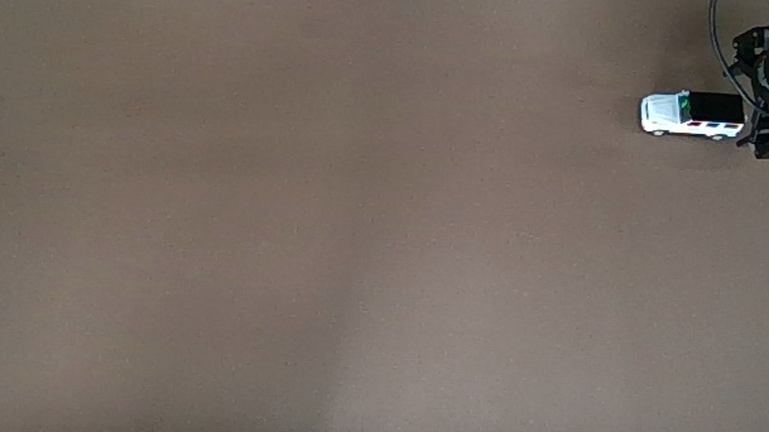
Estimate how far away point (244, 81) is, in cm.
114.0
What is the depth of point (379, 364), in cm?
102.0
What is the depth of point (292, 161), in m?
1.100
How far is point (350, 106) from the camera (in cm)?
112.4
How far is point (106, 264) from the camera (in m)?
1.056
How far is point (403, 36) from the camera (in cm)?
116.1
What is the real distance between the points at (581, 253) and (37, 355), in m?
0.699
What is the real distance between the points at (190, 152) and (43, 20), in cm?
29.2
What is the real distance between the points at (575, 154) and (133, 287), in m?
0.607
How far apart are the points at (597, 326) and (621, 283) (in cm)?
6.6
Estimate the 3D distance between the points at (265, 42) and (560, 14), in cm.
41.9
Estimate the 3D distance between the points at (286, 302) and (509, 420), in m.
0.306
